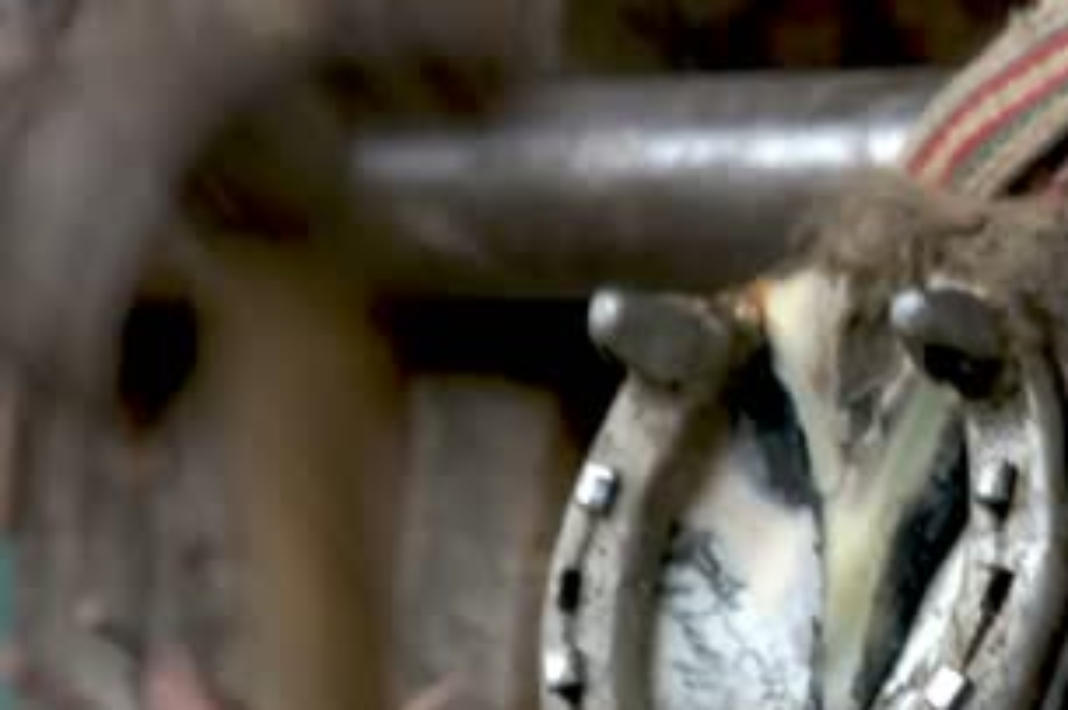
The estimated depth of the metal pipe at <628, 183> from the camera is 1.71 meters.
The estimated width of the metal pipe at <628, 183> is 0.05 meters.
